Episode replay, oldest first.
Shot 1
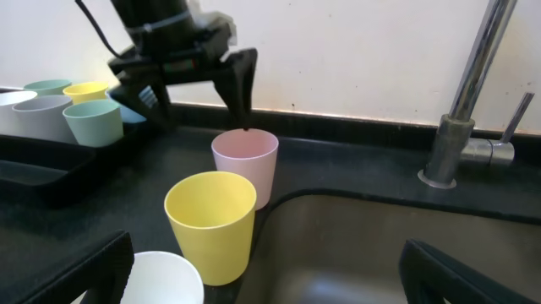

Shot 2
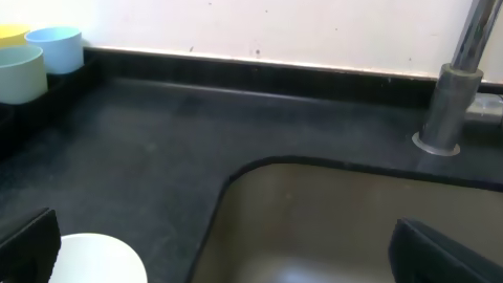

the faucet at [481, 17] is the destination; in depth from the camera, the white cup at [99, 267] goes farther
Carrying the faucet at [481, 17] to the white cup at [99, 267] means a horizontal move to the left in the frame.
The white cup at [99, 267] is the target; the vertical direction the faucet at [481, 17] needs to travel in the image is down.
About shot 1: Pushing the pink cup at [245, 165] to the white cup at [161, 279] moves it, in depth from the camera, closer
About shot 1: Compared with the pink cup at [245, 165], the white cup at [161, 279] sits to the left in the photo.
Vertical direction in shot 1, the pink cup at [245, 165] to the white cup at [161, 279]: down.
